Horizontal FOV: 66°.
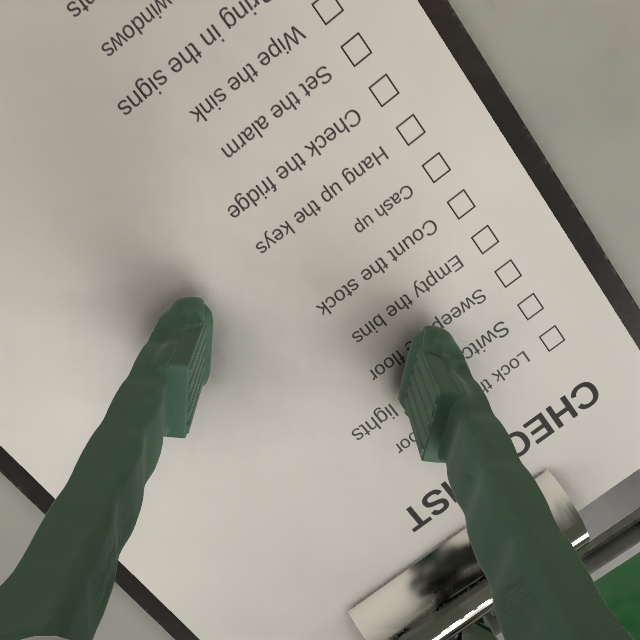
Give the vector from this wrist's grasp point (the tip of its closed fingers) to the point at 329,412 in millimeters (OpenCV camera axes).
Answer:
(7, 22, 11)

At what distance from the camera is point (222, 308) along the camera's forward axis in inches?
6.94

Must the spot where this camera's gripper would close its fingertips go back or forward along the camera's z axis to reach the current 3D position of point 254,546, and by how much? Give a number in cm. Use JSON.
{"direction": "forward", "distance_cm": 2.0}

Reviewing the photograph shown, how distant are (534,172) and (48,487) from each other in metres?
0.21

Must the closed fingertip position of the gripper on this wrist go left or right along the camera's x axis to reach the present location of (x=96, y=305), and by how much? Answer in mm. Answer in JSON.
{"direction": "left", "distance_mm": 75}

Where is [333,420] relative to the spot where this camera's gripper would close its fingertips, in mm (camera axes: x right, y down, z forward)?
(9, 25, 11)

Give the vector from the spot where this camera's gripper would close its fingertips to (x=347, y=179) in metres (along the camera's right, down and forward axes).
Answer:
(0.013, -0.061, -0.006)

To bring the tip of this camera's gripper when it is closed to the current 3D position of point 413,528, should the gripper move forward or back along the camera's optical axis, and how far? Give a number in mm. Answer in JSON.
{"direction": "forward", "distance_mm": 23}

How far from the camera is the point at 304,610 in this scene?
204mm

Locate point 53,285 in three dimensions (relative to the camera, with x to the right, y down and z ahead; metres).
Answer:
(-0.092, -0.012, 0.171)

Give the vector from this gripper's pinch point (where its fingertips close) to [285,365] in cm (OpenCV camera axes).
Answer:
(-0.9, 0.4, 0.6)

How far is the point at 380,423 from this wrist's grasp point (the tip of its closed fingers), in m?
0.04

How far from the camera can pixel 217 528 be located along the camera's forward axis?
0.636ft

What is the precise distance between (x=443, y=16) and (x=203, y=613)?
23.9cm

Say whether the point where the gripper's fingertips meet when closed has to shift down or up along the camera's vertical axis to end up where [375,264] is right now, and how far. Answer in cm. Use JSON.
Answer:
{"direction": "up", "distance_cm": 3.3}

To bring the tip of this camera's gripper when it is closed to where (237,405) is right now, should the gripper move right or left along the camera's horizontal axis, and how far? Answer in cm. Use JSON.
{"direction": "left", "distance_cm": 2.7}

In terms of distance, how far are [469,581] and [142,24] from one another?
0.23m

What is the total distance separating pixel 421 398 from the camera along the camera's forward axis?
15.8 cm

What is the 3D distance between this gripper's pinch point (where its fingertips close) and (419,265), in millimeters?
51

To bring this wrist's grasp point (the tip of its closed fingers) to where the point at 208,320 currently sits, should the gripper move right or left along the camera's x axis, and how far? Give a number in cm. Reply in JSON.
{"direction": "left", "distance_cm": 3.3}
